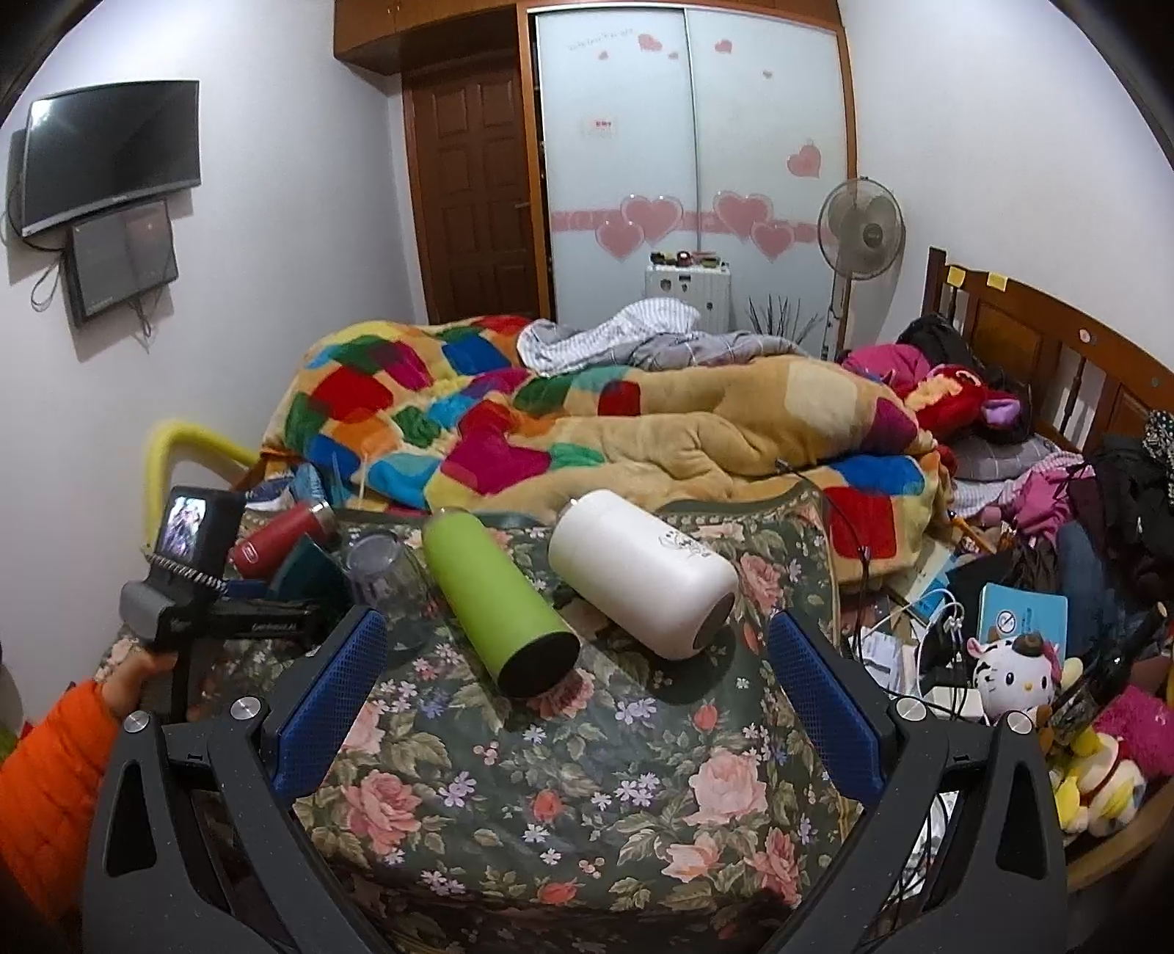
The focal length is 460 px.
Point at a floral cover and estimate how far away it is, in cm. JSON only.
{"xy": [658, 803], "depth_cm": 23.5}
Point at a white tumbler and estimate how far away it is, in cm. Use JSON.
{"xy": [662, 584], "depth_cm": 29.0}
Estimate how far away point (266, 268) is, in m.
1.40
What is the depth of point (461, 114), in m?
2.04
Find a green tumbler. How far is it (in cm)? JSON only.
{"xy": [515, 630], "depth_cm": 28.6}
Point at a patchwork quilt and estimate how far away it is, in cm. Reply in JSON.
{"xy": [430, 419], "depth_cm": 89.2}
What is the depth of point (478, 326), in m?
1.17
